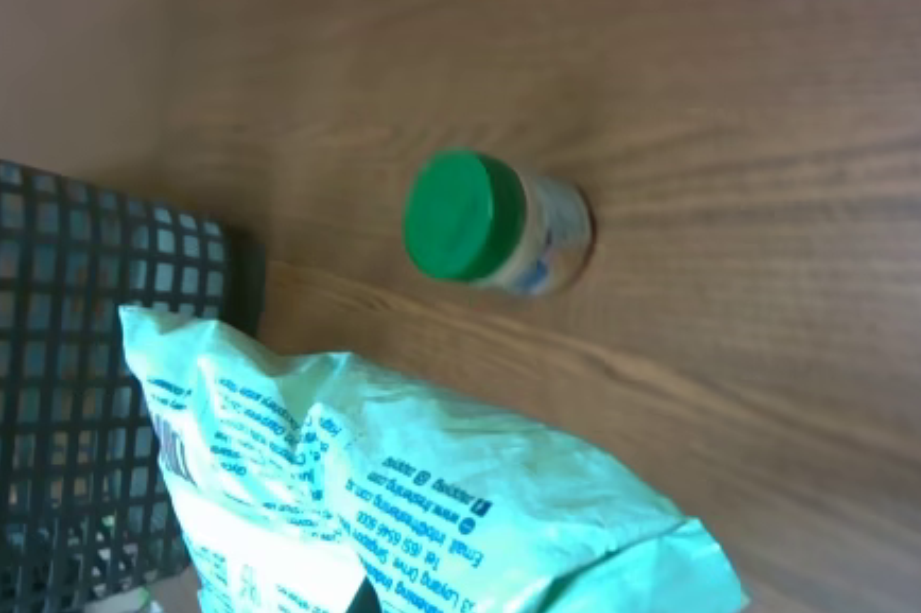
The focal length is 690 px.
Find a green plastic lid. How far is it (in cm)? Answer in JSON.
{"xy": [465, 198], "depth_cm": 33.3}
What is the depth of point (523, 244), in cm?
33.9
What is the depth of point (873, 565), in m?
0.274
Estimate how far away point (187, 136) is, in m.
0.799
